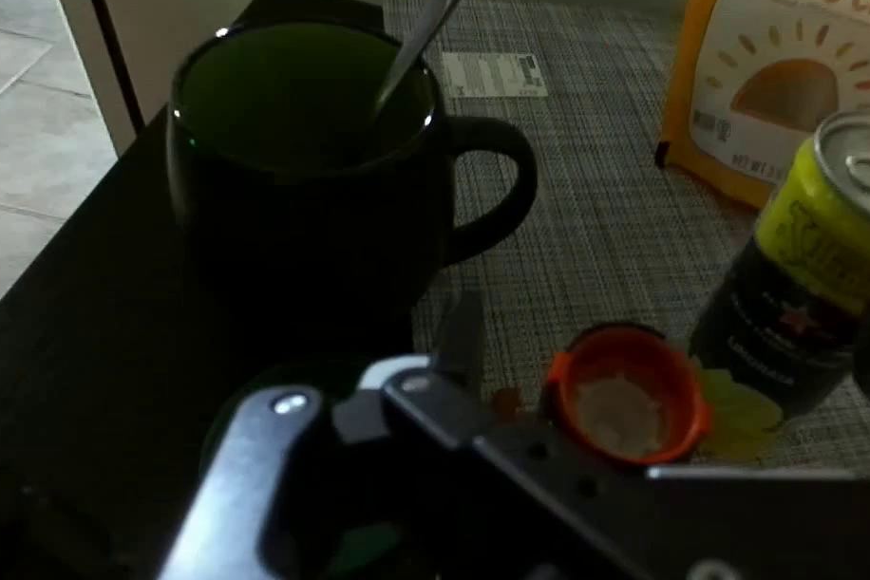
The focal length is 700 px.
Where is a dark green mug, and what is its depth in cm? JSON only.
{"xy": [311, 187], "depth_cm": 21.5}
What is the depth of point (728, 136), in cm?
37.2
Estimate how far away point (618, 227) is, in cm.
36.6
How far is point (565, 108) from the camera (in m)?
0.424
